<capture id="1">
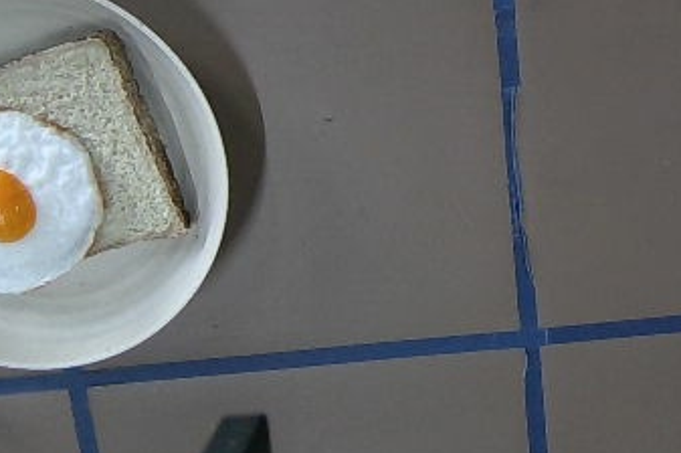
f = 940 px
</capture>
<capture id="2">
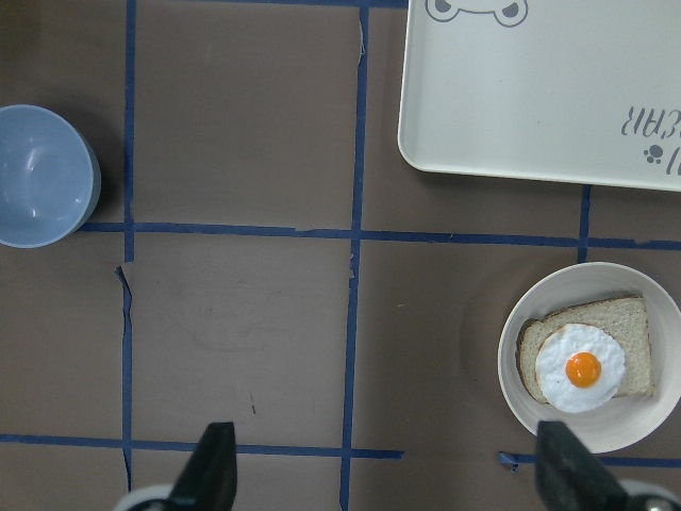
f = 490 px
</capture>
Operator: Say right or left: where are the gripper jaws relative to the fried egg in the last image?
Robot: left
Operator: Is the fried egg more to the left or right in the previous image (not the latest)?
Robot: left
